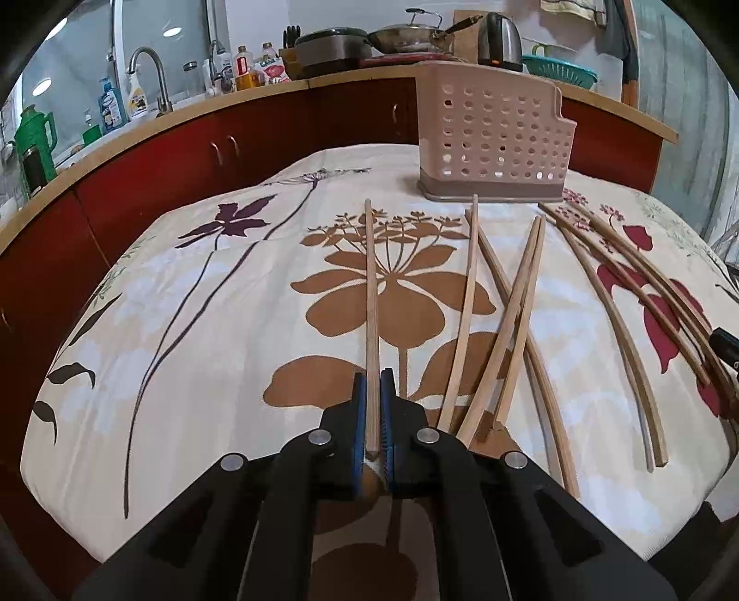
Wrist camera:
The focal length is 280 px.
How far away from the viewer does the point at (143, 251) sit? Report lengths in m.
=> 0.279 m
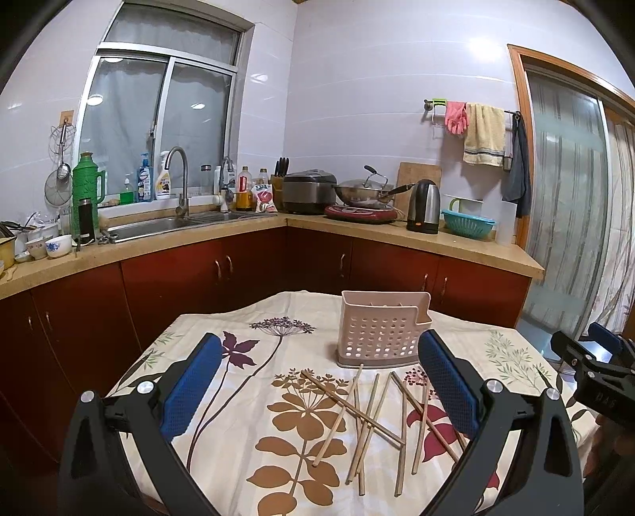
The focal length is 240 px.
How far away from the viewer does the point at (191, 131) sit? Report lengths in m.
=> 1.256 m
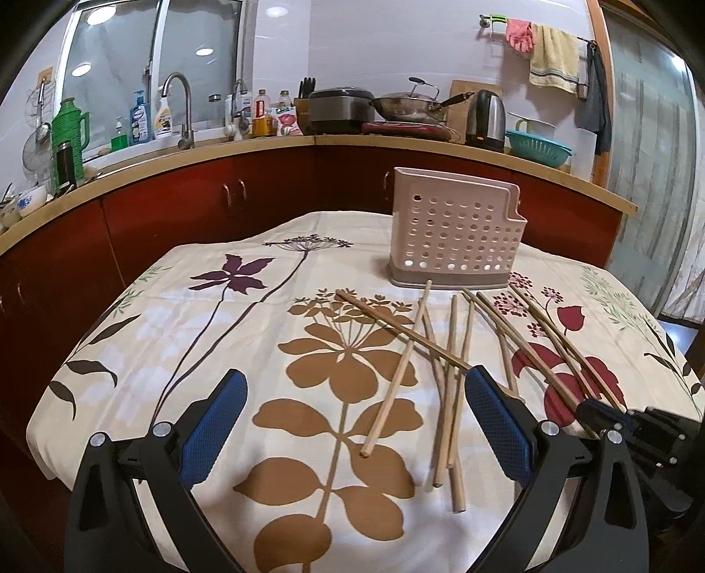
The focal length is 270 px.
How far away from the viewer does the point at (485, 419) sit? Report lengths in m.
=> 0.089 m
